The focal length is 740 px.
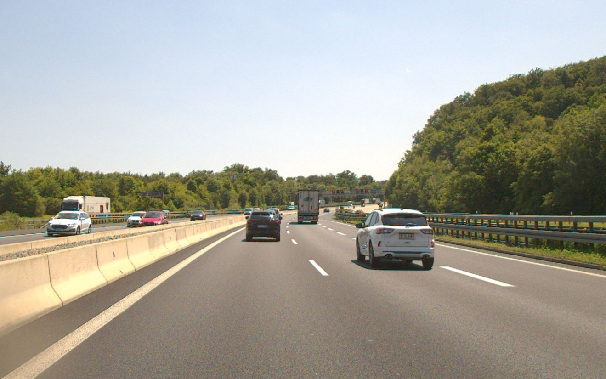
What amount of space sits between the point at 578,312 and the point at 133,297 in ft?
24.6

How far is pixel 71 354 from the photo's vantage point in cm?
783

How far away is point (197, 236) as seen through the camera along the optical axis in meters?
36.8

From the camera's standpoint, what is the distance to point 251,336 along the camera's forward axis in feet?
29.8

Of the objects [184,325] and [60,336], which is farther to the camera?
[184,325]

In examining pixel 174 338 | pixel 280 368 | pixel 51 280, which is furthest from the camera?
pixel 51 280

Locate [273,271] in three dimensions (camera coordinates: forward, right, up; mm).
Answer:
(19209, -778, -2033)

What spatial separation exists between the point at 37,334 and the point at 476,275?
12551 millimetres

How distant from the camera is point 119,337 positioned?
8.93m

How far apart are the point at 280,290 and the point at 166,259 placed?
9.64 meters

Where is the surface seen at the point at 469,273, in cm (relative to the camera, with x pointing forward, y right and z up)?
(1975, 439, -212)

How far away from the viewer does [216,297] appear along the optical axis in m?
13.3

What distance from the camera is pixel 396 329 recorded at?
32.8 ft

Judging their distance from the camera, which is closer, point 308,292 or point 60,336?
point 60,336

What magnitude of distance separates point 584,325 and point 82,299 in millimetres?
7975

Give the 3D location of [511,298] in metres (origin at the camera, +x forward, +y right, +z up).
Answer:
(13.80, 3.83, -1.92)

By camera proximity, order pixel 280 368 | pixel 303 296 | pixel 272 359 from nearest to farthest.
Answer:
pixel 280 368 → pixel 272 359 → pixel 303 296

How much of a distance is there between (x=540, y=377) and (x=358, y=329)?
3.03m

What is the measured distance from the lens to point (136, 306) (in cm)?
1171

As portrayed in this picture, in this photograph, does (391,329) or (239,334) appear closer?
(239,334)

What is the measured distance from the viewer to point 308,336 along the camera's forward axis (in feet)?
30.3

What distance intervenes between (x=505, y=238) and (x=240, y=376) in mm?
31938

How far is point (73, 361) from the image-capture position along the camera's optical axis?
24.1ft
